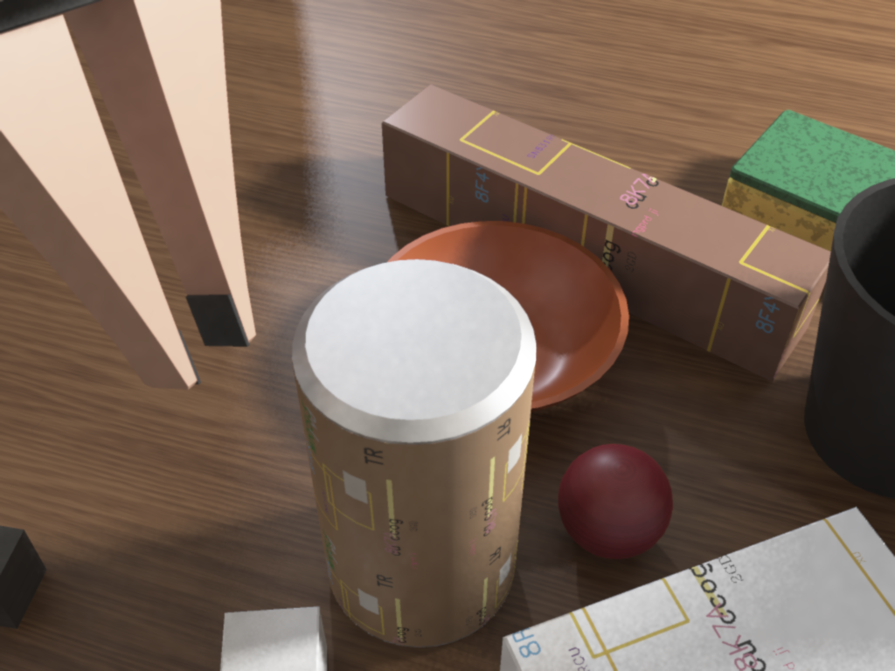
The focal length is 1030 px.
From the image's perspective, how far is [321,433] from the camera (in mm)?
272

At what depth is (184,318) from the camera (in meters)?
0.448

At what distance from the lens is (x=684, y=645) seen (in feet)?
0.938

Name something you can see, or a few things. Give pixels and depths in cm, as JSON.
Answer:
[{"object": "can", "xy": [417, 444], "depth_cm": 25.8}, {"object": "box", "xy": [618, 217], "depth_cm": 42.5}]

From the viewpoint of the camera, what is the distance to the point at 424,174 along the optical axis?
475 millimetres

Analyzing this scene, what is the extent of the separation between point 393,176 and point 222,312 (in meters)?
0.235

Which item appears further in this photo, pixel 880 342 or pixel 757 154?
pixel 757 154

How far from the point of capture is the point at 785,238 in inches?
16.42

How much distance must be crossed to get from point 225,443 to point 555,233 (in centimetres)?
16.4

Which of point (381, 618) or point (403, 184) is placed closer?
point (381, 618)

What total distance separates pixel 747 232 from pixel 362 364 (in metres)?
0.214

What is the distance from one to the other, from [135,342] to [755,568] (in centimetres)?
18.6

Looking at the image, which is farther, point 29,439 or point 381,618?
point 29,439

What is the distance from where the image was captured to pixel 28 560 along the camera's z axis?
1.153 ft

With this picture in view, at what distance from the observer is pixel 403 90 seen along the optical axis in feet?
1.848

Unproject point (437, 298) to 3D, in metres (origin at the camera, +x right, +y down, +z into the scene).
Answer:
(-0.003, -0.010, 0.286)

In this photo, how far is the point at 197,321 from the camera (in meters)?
0.273

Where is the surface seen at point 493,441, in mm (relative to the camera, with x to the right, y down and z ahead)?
(12, 28, 270)
